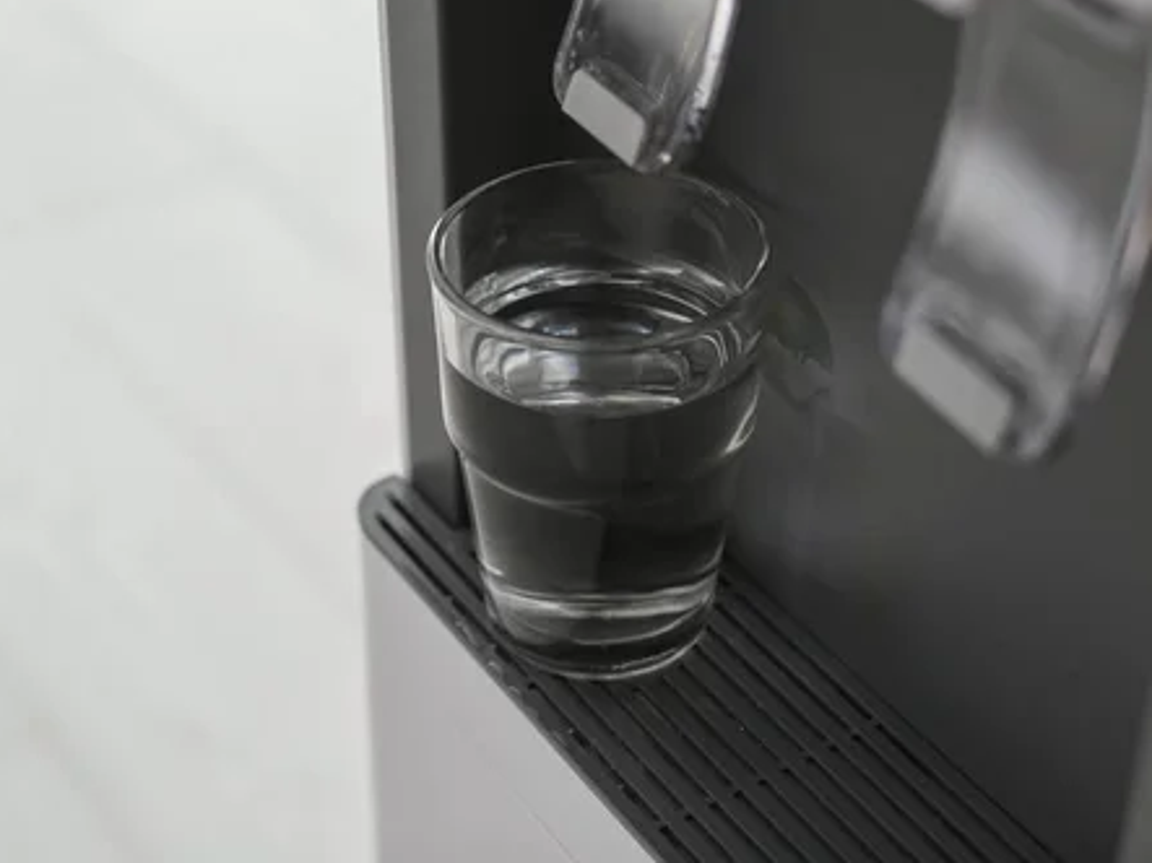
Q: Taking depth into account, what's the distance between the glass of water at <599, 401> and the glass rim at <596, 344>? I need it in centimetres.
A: 1.9 centimetres.
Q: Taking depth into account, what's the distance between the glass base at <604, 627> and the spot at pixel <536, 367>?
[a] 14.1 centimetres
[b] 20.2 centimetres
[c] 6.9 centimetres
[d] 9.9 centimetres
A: c
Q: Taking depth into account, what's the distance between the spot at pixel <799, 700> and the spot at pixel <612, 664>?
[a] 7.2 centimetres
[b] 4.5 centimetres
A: b
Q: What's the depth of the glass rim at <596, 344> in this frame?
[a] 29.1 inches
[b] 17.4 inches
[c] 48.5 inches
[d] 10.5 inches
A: a
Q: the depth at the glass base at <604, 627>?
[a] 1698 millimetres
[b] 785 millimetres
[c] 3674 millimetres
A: b
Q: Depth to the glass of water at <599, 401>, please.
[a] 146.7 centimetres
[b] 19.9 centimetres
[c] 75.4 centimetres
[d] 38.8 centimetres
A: c
